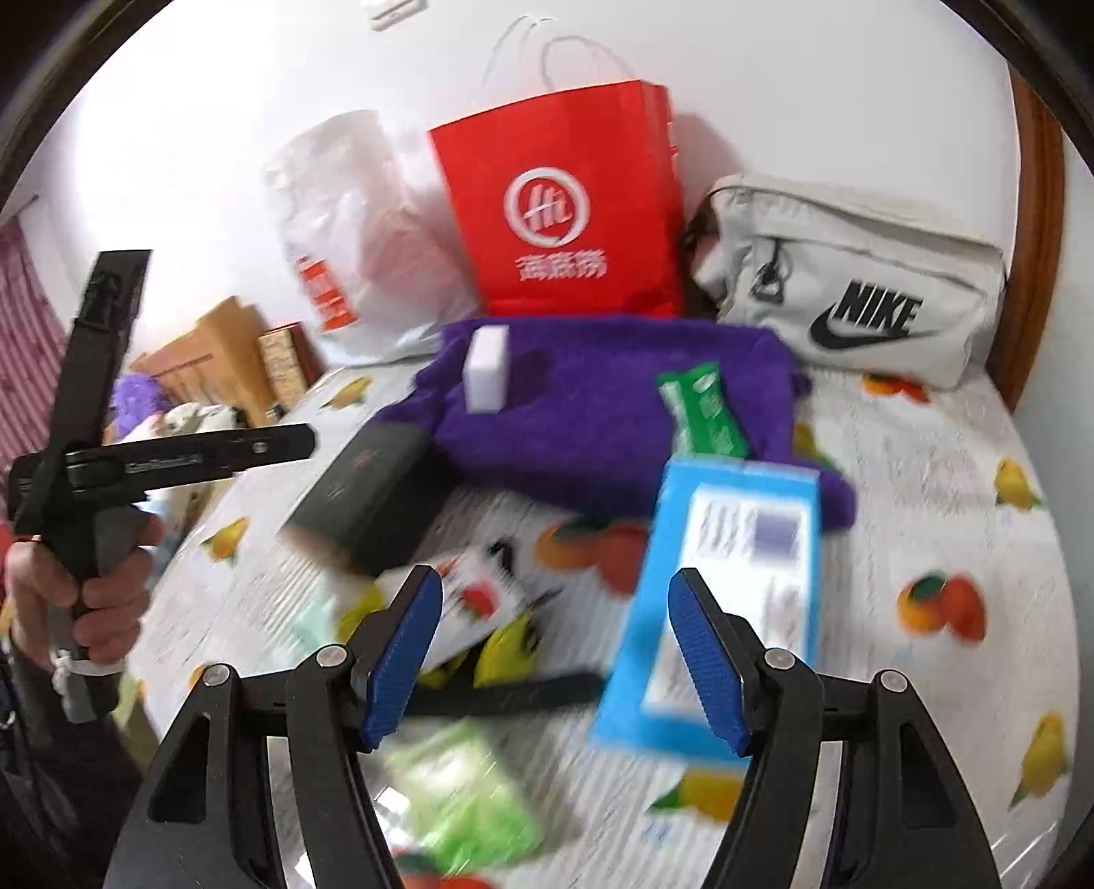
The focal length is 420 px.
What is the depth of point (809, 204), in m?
0.272
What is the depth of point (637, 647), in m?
0.164
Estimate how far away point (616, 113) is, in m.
0.268
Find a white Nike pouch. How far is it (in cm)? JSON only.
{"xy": [863, 282], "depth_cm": 27.5}
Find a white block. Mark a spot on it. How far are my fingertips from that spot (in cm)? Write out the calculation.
Where the fingertips would meet: pixel (559, 581), depth ≈ 12.9 cm
White block: pixel (487, 356), depth ≈ 36.6 cm
Ahead = object depth − fingertip depth = 36.6 − 12.9 = 23.7 cm
Right of the fingertips ≈ -6.2 cm
Down from the fingertips ≈ -13.4 cm
Straight-line distance = √(ahead² + right² + down²) = √(23.7² + (-6.2)² + (-13.4)²) = 27.9 cm
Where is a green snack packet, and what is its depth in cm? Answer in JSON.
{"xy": [708, 427], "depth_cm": 30.5}
